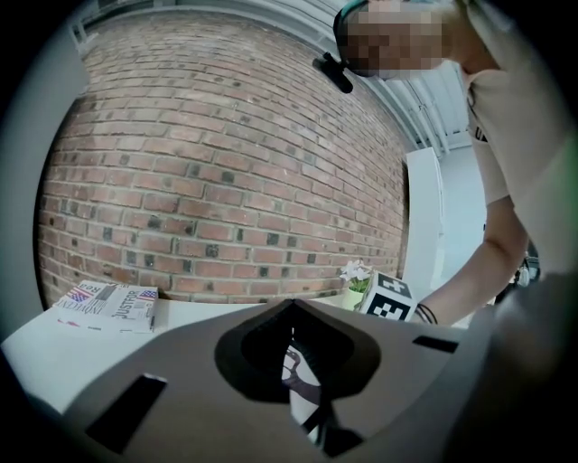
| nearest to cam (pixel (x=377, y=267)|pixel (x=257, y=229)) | pixel (x=257, y=229) |
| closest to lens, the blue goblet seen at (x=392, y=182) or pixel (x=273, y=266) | not in this picture |
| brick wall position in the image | (x=227, y=164) |
